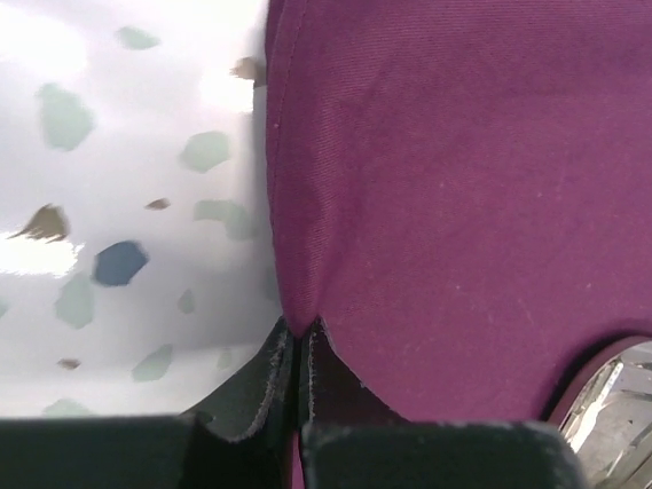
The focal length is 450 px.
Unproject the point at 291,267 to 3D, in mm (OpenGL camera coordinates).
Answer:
(-11, -7, -138)

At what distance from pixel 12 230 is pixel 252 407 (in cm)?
8.3

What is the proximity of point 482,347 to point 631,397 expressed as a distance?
10.3cm

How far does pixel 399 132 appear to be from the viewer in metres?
0.138

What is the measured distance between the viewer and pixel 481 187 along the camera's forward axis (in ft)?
0.504

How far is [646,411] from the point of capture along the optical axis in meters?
0.229

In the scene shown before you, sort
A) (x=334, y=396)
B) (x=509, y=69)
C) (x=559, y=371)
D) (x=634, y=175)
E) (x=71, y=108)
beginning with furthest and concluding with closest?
(x=559, y=371) → (x=634, y=175) → (x=509, y=69) → (x=71, y=108) → (x=334, y=396)

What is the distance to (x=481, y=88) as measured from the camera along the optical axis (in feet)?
0.459

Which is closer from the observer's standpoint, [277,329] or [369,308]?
[277,329]

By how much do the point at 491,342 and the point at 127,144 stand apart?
0.152 metres

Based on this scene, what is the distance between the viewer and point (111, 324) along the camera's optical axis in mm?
130

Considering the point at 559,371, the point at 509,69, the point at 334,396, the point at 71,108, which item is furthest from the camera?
the point at 559,371

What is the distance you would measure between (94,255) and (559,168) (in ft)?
0.515

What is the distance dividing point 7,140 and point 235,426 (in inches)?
3.58

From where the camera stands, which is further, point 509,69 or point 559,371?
point 559,371

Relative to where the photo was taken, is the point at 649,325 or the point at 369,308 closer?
the point at 369,308

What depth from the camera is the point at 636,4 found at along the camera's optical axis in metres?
0.143

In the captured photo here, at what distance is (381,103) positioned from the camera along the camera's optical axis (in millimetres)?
132

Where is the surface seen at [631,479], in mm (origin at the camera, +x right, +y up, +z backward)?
(172, -132, -246)

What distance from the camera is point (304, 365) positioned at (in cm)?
9.8

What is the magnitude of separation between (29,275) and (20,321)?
0.014m

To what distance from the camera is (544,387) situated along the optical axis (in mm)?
205

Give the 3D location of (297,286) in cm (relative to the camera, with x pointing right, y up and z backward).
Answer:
(-0.9, -1.3, -14.0)
